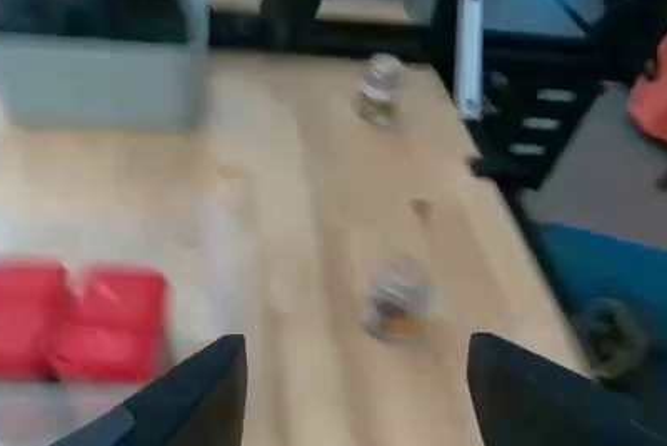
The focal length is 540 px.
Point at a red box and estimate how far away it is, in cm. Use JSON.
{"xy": [124, 296], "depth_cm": 27.5}
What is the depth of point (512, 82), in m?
0.691
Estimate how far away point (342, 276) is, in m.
0.423
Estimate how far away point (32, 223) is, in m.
0.414
